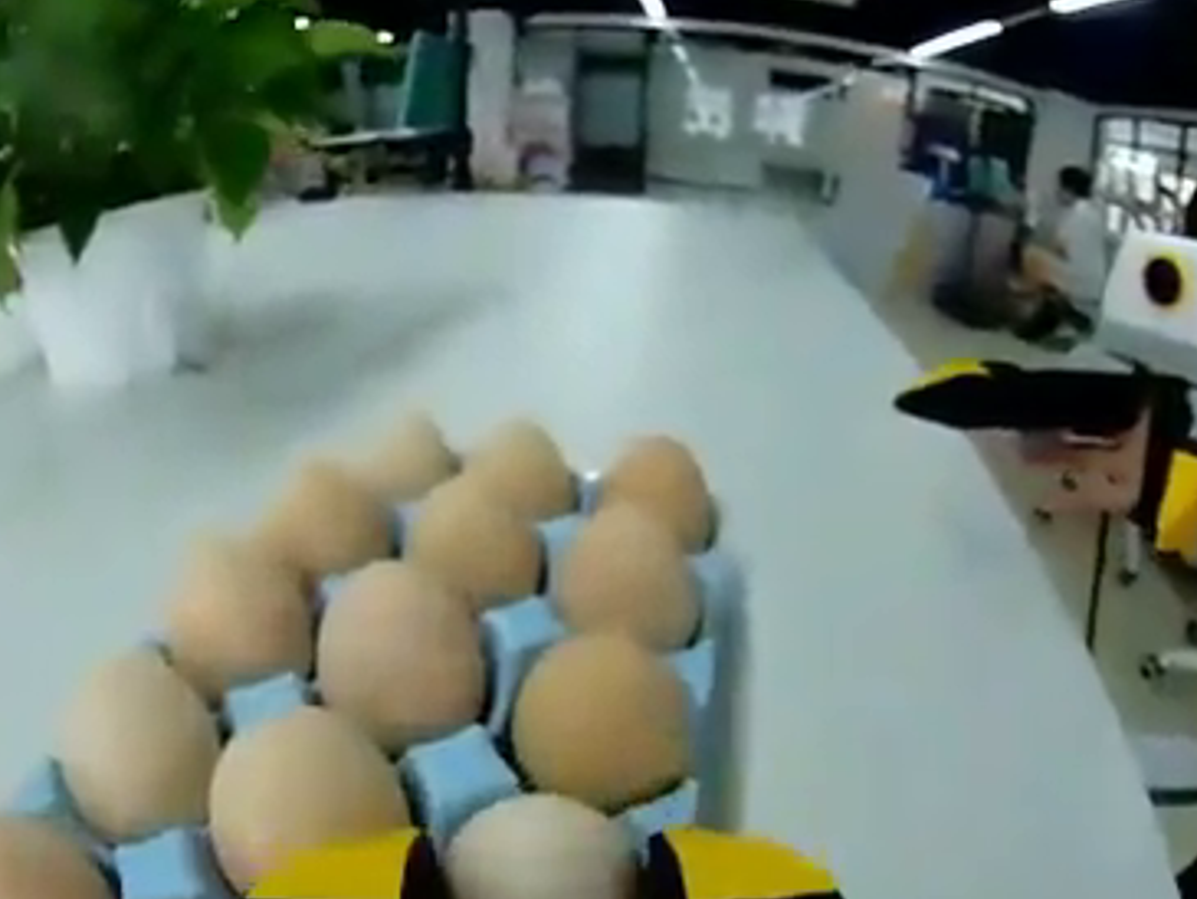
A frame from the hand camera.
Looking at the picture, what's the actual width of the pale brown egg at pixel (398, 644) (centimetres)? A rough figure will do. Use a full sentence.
A gripper closing on the pale brown egg at pixel (398, 644) needs an opening of about 4 centimetres.
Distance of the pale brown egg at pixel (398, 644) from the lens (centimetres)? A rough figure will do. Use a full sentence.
The camera's distance to the pale brown egg at pixel (398, 644) comes out to 15 centimetres.
